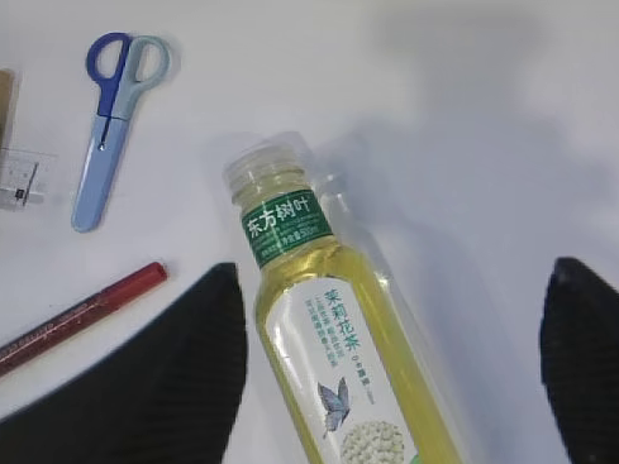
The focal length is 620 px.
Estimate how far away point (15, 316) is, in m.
0.353
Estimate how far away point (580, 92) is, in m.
0.362
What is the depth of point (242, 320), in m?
0.115
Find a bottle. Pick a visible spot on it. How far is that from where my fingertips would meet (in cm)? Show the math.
Where the fingertips would meet: pixel (390, 278), depth ≈ 12.1 cm
Bottle: pixel (361, 402), depth ≈ 26.9 cm
Ahead = object depth - fingertip depth = 26.9 - 12.1 = 14.8 cm
Right of the fingertips ≈ -1.4 cm
Down from the fingertips ≈ 8.5 cm
Distance = √(ahead² + right² + down²) = √(14.8² + (-1.4)² + 8.5²) = 17.1 cm
